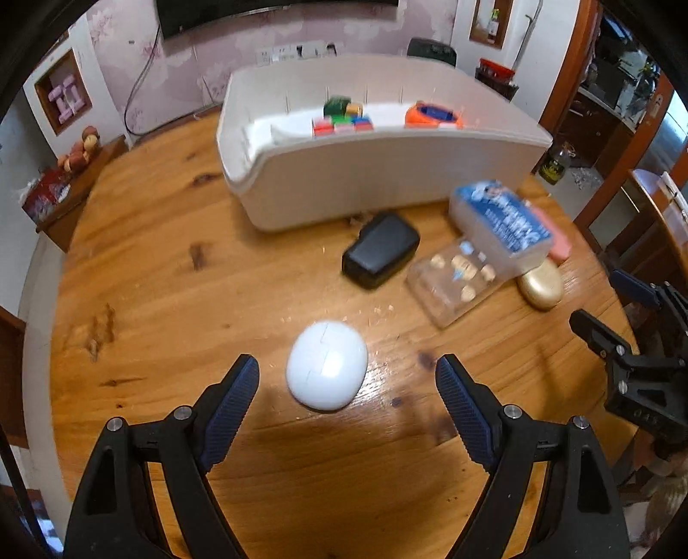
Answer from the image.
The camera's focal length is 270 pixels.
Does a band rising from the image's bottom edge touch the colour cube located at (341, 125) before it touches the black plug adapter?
No.
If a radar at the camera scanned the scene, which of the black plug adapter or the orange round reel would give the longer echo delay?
The orange round reel.
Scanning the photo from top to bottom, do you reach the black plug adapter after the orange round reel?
Yes.
